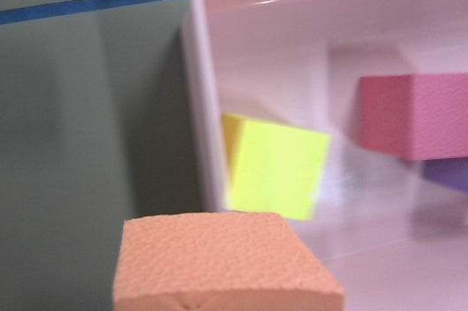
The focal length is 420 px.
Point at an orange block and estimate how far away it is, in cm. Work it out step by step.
Position in the image: (228, 262)
Edge pixels: (118, 261), (319, 261)
Size in the image = 319 - 118 = 201 px
Physical size: about 5.4 cm
Depth = focal length * physical size / size in the image = 420 * 5.4 / 201 = 11.3 cm
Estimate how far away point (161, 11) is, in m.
0.325
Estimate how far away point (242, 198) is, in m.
0.269
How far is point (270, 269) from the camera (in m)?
0.107
